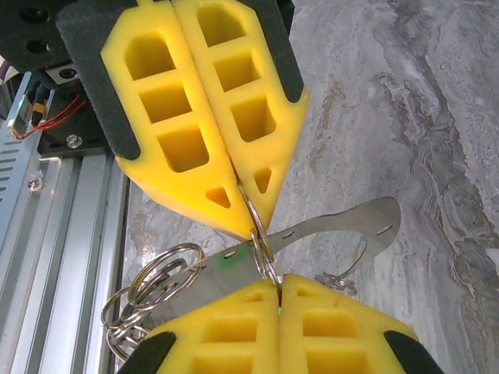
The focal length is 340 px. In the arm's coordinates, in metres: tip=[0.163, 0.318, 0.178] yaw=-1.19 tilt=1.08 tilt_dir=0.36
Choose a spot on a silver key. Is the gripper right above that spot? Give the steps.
Silver key: at (344, 223)
Where the gripper would land: (273, 365)
Gap right in the image ≈ 0.059 m
Gap up in the image ≈ 0.101 m
Image right, in the arm's axes = (cos(yaw), sin(yaw)) = (cos(-1.19), sin(-1.19)) = (0.372, -0.928)
Image up, in the arm's axes = (-sin(yaw), cos(yaw)) = (0.928, 0.372)
Move = gap right * image right + gap up * image up = 0.059 * (0.372, -0.928) + 0.101 * (0.928, 0.372) = (0.116, -0.017) m
Target = tip + move = (0.163, 0.318) + (0.116, -0.017) = (0.279, 0.301) m
Length of the move = sqrt(0.116^2 + (-0.017)^2) = 0.117 m
Lined up (within 0.02 m)? 0.117 >= 0.02, so no
